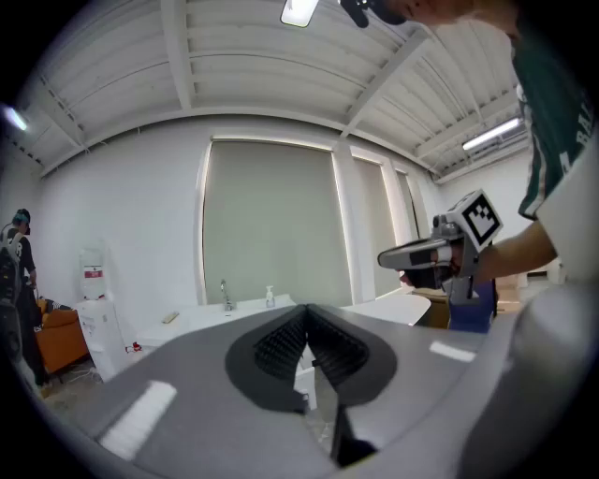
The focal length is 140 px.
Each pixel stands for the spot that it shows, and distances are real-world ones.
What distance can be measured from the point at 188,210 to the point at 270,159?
104.1 centimetres

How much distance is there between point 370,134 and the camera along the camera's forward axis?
165.9cm

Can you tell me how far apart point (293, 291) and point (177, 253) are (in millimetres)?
1109

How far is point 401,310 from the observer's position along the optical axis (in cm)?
103.9

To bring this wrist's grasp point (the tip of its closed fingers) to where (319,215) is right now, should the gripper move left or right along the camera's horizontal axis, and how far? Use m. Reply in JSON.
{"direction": "right", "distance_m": 0.197}

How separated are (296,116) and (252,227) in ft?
4.554

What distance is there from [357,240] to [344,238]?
0.182m

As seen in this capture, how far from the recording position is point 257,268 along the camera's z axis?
4.237 feet

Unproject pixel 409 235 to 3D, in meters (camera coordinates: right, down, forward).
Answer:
(1.626, -0.042, 1.832)

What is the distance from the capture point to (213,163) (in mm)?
1301

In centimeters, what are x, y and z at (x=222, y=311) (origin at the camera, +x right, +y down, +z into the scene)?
(-61.2, 56.4, 93.2)

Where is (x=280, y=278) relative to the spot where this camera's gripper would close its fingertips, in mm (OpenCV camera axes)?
(-218, 342, 1232)

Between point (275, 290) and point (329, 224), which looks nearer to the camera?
point (275, 290)

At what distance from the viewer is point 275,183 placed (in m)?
1.481

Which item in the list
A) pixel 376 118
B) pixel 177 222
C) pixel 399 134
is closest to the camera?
pixel 177 222

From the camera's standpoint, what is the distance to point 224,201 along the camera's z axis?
1.284 metres

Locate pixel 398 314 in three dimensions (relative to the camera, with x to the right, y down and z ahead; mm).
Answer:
(813, 649, 967)

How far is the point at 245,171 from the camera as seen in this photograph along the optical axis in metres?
1.397

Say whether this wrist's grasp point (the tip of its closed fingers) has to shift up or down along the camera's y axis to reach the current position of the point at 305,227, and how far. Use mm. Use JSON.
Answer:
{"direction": "up", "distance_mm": 165}

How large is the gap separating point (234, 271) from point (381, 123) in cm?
277.4

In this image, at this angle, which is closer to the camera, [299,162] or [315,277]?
[315,277]

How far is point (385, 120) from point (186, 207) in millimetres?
2739

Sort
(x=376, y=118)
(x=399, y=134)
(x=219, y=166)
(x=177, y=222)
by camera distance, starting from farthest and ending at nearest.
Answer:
(x=399, y=134) → (x=376, y=118) → (x=219, y=166) → (x=177, y=222)

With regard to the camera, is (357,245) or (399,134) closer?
(357,245)

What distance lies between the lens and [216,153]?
1.322m

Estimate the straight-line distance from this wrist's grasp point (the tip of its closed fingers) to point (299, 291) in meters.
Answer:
1.364

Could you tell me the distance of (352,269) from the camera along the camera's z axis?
1.571 m
